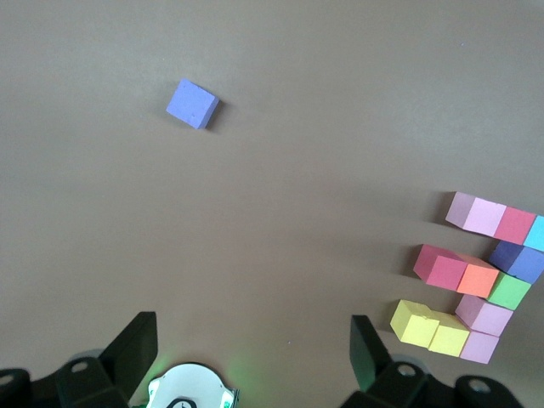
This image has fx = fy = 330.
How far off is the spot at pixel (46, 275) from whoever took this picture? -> 0.671 m
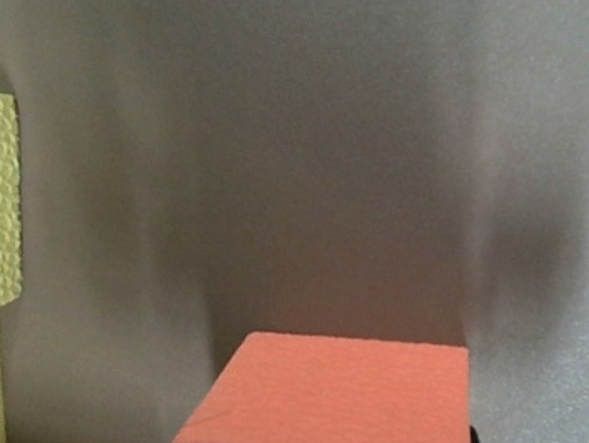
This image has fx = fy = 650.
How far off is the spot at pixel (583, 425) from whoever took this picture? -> 0.162 m
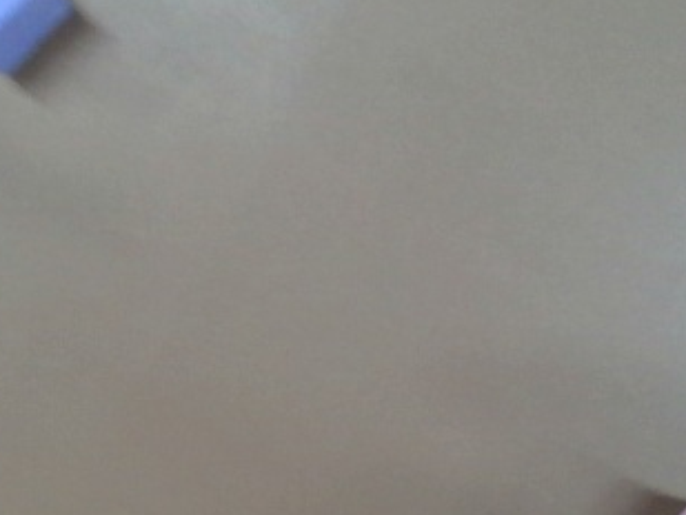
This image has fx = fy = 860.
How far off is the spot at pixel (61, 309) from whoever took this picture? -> 0.536 m
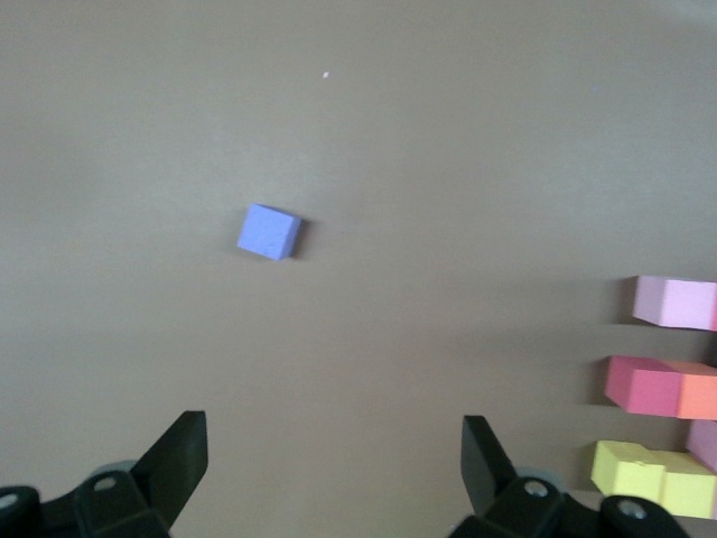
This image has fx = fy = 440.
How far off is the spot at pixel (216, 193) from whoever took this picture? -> 0.629 m
